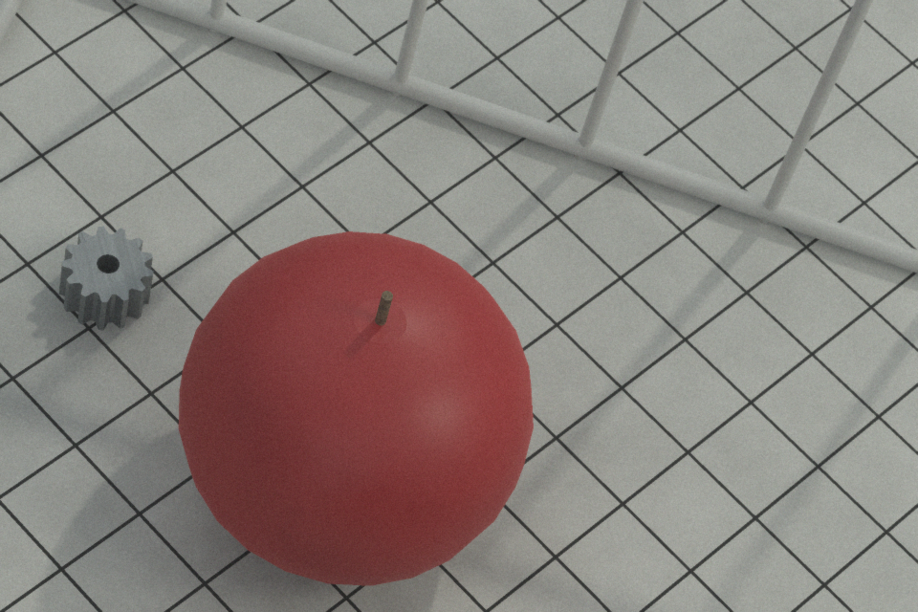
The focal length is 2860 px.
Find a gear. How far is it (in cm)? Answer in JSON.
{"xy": [106, 277], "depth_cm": 69.6}
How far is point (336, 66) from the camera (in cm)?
75.3
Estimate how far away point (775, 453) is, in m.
0.717
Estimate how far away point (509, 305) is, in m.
0.727
